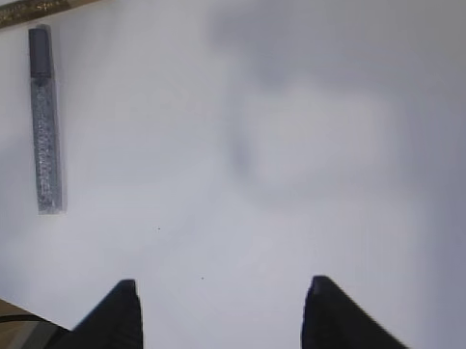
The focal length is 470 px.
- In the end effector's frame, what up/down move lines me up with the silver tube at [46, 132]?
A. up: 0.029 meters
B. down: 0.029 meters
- B
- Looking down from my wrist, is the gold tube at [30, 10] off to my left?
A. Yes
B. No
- A
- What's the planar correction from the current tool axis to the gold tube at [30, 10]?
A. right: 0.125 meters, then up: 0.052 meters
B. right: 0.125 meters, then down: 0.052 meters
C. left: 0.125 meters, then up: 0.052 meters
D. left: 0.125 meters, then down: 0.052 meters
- C
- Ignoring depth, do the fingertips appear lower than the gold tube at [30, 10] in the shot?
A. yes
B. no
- A
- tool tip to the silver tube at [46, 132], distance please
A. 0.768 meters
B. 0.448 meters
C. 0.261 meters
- C
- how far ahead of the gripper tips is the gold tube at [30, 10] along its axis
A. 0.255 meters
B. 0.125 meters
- A
